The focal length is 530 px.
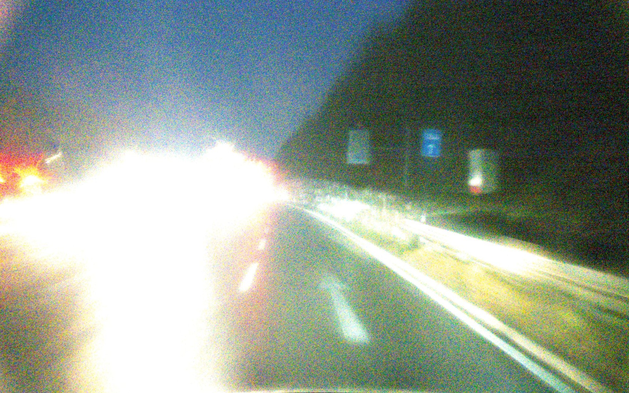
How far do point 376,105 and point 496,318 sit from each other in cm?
3014

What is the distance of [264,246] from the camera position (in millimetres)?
15071

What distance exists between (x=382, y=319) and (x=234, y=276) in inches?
139

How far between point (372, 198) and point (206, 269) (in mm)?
13114

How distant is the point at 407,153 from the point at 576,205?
455cm

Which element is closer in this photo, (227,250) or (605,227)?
(605,227)

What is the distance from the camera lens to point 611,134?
12252 millimetres

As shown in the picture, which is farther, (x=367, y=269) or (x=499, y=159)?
(x=499, y=159)

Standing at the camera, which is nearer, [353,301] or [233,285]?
[353,301]

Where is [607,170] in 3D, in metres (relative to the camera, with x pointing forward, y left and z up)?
(8.94, -4.87, 0.37)

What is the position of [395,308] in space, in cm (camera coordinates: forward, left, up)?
(704, -101, -146)

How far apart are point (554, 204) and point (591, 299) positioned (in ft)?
19.4

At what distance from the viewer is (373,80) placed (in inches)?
1372

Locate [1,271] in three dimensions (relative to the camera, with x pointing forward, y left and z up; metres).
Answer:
(9.80, 5.89, -1.38)

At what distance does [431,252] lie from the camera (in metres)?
10.1

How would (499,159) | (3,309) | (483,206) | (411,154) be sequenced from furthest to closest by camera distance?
(499,159) → (483,206) → (411,154) → (3,309)

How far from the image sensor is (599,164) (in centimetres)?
1061

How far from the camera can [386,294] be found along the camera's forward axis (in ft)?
26.3

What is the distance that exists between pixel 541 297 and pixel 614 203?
13.1 feet

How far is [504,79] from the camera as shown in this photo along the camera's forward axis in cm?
1743

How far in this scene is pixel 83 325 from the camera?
584 cm

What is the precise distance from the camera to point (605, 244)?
786cm

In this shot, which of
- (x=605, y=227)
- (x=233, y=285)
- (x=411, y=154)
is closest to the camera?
(x=605, y=227)
